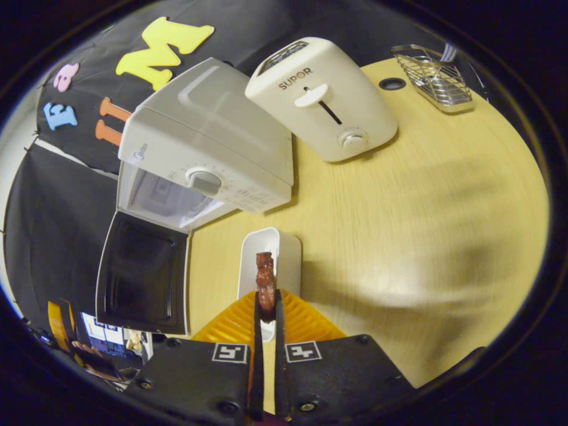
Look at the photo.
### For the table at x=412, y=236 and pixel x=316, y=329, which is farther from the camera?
The table at x=412, y=236

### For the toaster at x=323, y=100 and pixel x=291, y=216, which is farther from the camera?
Pixel x=291, y=216

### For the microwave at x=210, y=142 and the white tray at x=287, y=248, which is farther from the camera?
The white tray

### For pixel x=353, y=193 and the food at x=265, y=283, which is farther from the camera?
Pixel x=353, y=193

